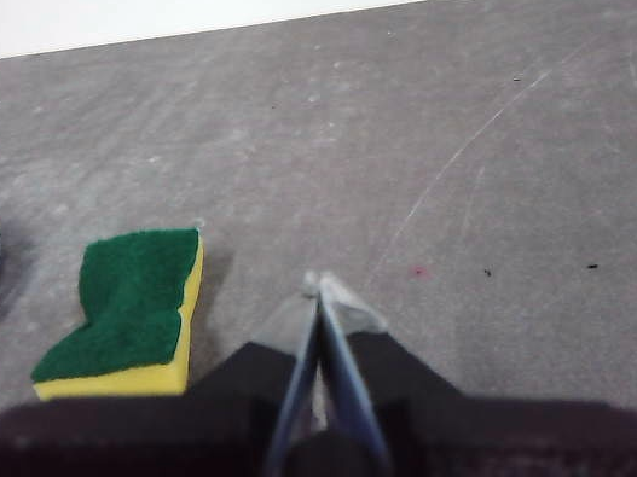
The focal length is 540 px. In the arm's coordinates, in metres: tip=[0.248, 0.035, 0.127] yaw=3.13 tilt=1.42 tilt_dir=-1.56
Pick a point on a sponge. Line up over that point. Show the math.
Sponge: pixel (139, 278)
Spot straight below the gripper: below the picture
Offset right in the picture ≈ -0.106 m
Offset up in the picture ≈ 0.123 m
Picture right, in the arm's axes = (cos(yaw), sin(yaw)) = (cos(3.13), sin(3.13)) = (-1.000, 0.012)
Picture up, in the arm's axes = (-sin(yaw), cos(yaw)) = (-0.012, -1.000)
Move = offset right × picture right + offset up × picture up = -0.106 × (-1.000, 0.012) + 0.123 × (-0.012, -1.000) = (0.105, -0.124) m
Target = tip + move = (0.248, 0.035) + (0.105, -0.124) = (0.353, -0.089) m
Distance to move = √(0.105² + (-0.124)²) = 0.162 m
Already lined up (within 0.02 m)? 0.162 ≥ 0.02, so no
